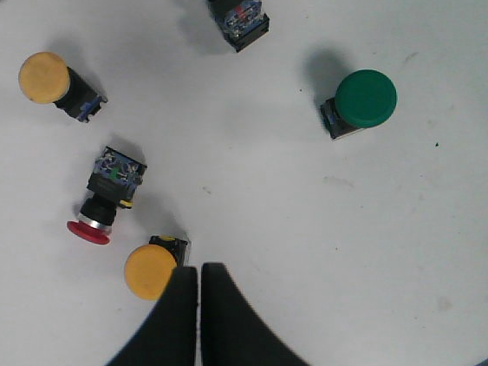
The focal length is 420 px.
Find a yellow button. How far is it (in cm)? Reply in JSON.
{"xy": [149, 271], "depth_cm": 30.2}
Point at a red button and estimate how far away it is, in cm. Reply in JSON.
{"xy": [95, 218], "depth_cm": 34.5}
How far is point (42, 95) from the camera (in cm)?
31.6
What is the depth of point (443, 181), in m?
0.35
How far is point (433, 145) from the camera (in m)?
0.35
